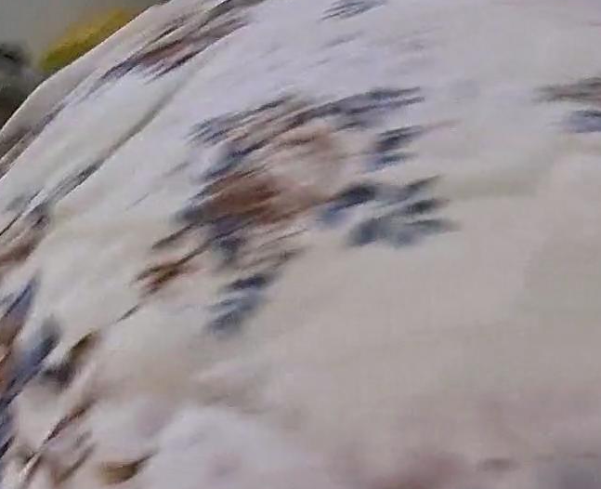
Question: Camera-to-floral bedspread at column 343, row 173 range?
Answer: about 356 mm

Question: i need the depth for the spot at pixel column 5, row 253
Answer: about 475 mm

Question: From where this photo was taken, how far away is the spot at pixel column 597, row 130?
Answer: about 314 mm

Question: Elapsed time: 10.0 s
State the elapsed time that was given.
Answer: 10.0 s

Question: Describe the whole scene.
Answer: A pale, cream-to-white fabric with a floral print in brown and blue-grey fills most of the view. The picture is blurred, as if the camera or the cloth was moving. A small patch of yellow and something dark show in the upper left corner beyond the fabric's edge.

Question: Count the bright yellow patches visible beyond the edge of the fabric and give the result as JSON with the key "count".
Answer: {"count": 1}

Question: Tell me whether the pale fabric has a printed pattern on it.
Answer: Yes, the pale fabric has a printed pattern on it.

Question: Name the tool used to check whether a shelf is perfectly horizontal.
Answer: A spirit level

